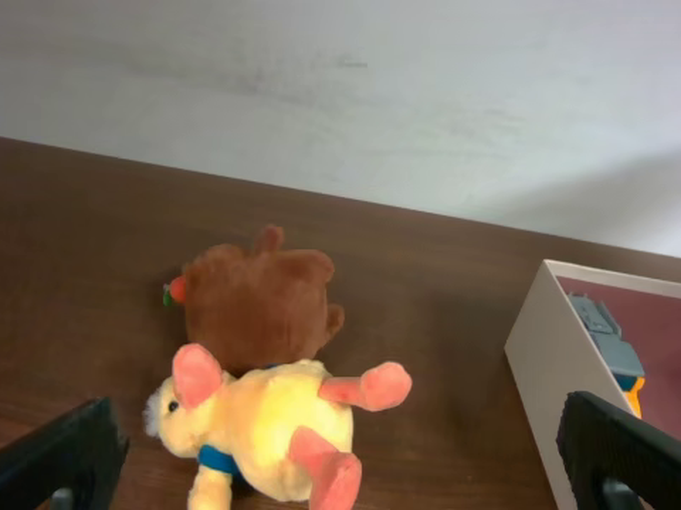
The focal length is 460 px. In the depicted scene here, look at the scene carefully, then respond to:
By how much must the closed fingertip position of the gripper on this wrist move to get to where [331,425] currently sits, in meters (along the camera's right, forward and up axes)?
(-0.005, 0.130, -0.050)

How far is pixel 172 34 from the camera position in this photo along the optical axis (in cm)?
54.5

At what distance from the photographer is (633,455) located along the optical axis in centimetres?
7.3

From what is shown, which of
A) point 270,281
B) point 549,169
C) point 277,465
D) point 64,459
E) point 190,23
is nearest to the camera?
point 64,459

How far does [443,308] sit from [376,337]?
0.088 metres

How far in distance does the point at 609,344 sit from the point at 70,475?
32.6cm

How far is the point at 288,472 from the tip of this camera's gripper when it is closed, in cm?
13.5

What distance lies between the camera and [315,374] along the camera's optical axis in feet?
0.793

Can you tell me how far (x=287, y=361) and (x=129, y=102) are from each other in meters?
0.459

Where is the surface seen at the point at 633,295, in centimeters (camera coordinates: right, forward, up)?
(23.4, 36.1, -3.2)

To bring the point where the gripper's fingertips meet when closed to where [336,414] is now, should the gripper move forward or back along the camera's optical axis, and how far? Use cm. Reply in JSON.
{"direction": "forward", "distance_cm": 13.5}

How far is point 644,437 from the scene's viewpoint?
0.236ft

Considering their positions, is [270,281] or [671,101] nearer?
[270,281]

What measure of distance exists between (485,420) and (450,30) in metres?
0.421

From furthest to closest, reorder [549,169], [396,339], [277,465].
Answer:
[549,169] > [396,339] > [277,465]

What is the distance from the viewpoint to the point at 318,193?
62.3cm

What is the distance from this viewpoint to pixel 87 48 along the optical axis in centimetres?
56.0

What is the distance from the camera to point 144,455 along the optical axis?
0.862 ft

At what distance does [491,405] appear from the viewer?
33.9 cm

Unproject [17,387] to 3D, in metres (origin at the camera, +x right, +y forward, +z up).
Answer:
(-0.202, 0.288, -0.083)

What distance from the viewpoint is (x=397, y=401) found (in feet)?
0.710

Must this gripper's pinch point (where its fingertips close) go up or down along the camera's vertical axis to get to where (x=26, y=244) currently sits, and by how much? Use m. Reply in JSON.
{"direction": "up", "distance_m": 0.044}

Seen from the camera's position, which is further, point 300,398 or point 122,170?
point 122,170

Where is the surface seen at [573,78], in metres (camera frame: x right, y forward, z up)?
(0.274, 0.534, 0.208)

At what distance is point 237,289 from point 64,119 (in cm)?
47.3

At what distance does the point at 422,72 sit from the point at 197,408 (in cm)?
45.6

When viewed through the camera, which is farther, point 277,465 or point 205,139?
point 205,139
